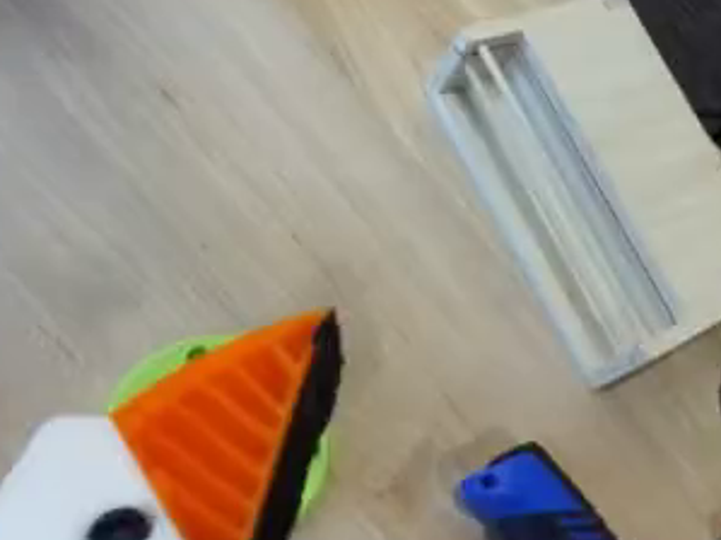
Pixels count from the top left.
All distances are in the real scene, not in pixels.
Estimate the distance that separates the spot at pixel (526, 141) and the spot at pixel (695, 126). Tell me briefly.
I'd say 92 millimeters.
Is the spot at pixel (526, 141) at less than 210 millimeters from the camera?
Nope.
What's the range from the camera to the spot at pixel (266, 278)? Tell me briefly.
Estimated at 412 millimeters.
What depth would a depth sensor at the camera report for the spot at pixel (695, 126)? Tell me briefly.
Approximately 451 millimeters.
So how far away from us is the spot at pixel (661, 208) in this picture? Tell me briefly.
Somewhere near 424 millimeters.
